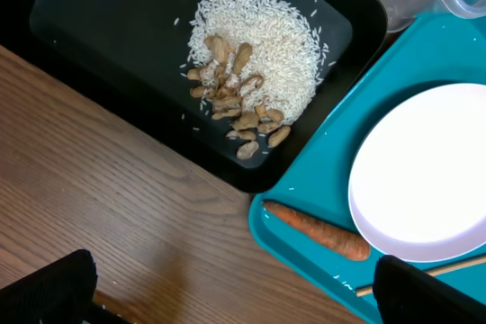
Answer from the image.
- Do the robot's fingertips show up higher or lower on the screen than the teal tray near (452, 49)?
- Lower
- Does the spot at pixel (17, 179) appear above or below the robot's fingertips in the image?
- Above
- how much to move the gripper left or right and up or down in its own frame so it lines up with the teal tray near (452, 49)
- 20.0 cm to the right / 4.8 cm up
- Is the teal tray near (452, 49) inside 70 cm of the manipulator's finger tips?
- Yes
